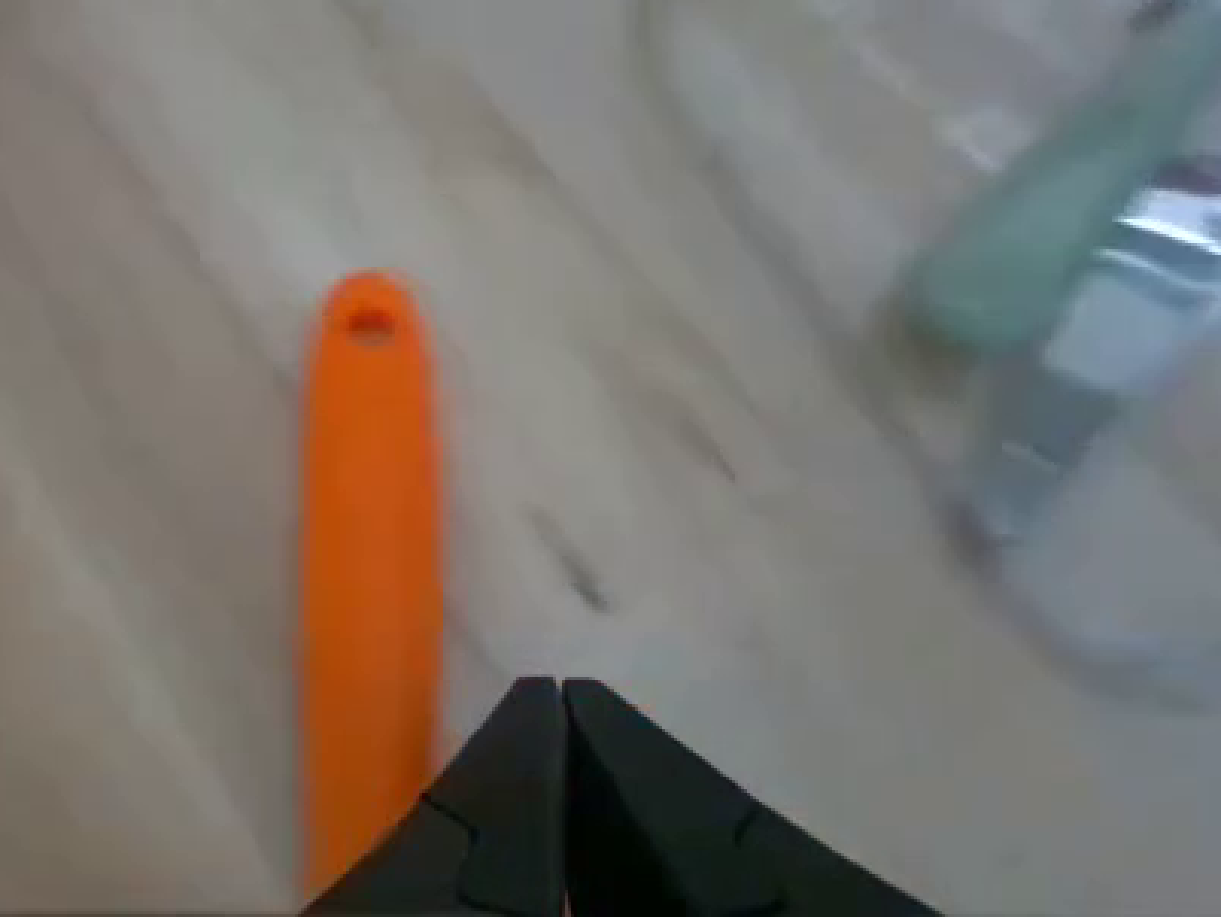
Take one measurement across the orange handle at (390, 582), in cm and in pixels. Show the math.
Real size ≈ 1.7 cm
Edges: (302, 582), (441, 582)
Apparent size = 441 - 302 = 139 px
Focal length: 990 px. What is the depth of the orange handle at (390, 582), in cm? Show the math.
Depth = focal length × real size / apparent size = 990 × 1.7 / 139 = 12.1 cm
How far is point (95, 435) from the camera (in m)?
0.13
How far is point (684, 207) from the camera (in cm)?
15.2
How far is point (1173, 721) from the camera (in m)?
0.12
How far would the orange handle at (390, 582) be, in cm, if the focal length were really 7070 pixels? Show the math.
Depth = focal length × real size / apparent size = 7070 × 1.7 / 139 = 86.5 cm
